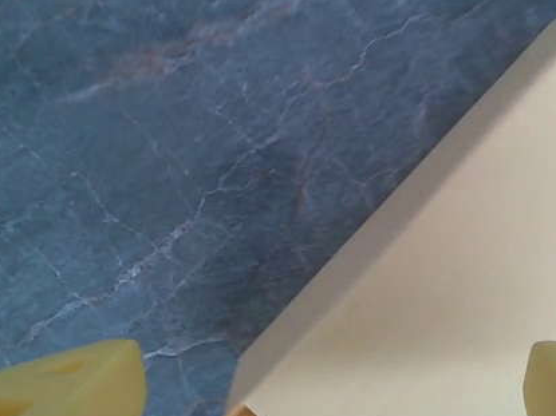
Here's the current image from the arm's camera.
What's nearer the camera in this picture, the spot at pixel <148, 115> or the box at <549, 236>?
box at <549, 236>

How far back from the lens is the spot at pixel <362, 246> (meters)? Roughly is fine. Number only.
0.14

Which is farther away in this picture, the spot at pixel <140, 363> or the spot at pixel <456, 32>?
spot at pixel <456, 32>

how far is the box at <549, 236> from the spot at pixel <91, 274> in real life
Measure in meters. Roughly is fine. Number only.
0.13

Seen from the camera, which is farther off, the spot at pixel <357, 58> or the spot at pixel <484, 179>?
spot at pixel <357, 58>

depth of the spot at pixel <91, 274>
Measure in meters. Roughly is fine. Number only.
0.16

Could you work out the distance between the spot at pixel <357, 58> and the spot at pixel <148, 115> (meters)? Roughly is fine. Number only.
0.07

